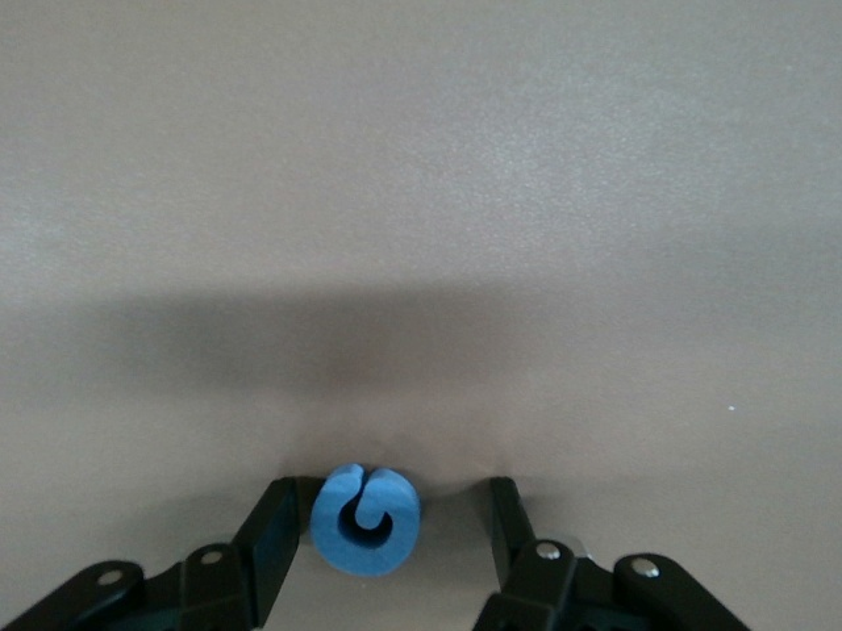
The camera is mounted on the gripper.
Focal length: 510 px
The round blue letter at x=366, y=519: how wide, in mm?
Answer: About 31 millimeters, judging by the image.
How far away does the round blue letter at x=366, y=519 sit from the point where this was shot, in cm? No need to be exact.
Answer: Depth: 14 centimeters.
